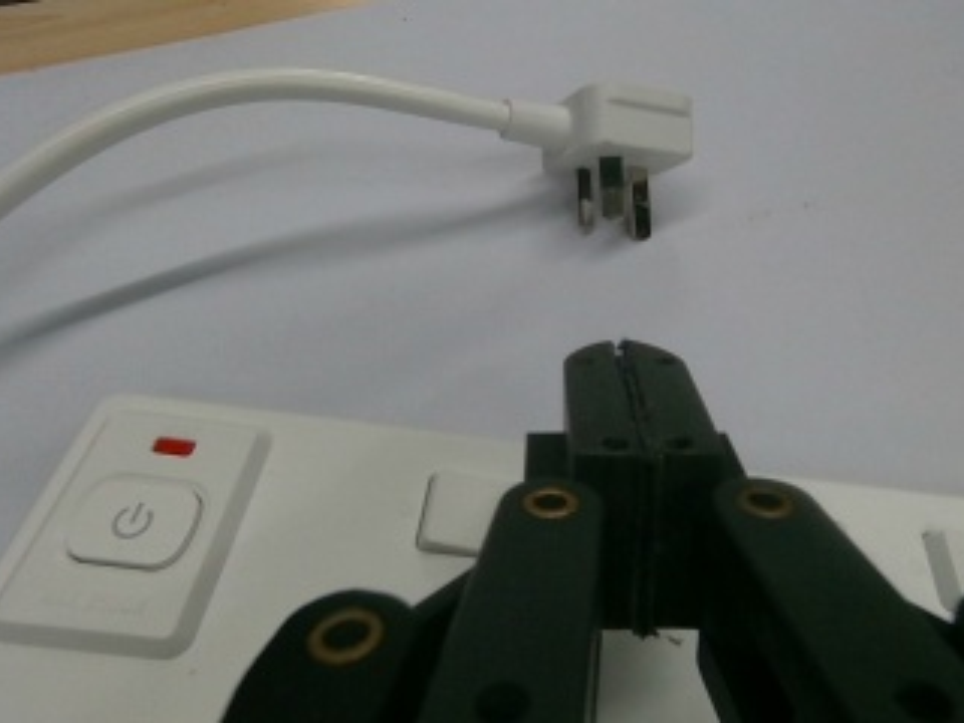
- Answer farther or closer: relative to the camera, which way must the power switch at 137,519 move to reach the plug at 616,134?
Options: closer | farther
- farther
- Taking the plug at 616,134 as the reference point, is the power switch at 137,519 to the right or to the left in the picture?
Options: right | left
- left
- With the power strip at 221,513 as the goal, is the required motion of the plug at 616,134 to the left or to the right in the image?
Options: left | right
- left
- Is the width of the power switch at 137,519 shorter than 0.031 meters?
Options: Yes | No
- Yes
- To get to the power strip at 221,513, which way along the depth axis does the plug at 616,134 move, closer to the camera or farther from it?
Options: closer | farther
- closer
